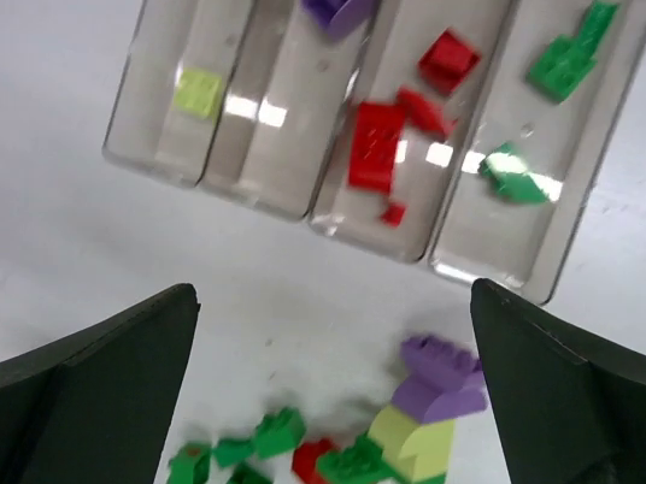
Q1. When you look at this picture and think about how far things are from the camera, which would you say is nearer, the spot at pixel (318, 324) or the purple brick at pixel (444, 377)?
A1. purple brick at pixel (444, 377)

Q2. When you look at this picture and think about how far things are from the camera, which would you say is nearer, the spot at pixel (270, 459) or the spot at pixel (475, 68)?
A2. spot at pixel (475, 68)

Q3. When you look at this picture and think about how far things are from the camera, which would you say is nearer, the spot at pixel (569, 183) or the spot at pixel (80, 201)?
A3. spot at pixel (569, 183)

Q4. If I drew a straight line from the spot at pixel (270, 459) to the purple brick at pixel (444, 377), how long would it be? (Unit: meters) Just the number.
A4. 0.175

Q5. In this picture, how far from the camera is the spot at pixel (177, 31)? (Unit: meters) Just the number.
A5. 0.384

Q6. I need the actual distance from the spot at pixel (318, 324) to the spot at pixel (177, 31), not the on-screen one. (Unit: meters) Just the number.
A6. 0.261

